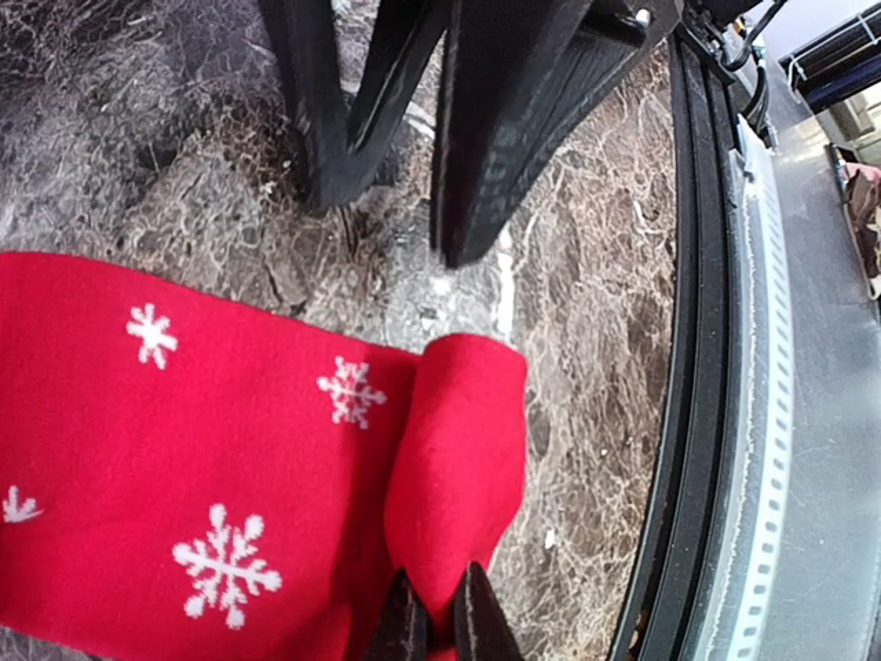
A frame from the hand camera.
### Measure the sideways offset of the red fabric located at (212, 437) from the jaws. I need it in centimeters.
4.7 cm to the left.

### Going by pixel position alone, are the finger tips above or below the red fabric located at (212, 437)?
Below.

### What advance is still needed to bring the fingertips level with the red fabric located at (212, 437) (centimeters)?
1.1 cm.

